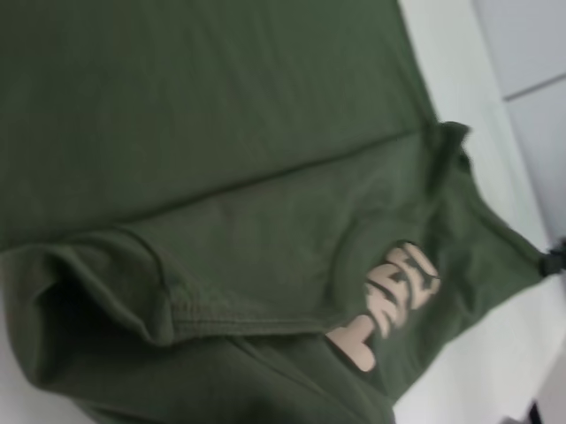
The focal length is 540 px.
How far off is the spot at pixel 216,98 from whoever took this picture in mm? 321
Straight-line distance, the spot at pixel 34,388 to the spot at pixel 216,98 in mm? 190
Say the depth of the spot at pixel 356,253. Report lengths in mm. 397
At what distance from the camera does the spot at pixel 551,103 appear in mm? 873
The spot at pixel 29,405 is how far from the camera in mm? 190
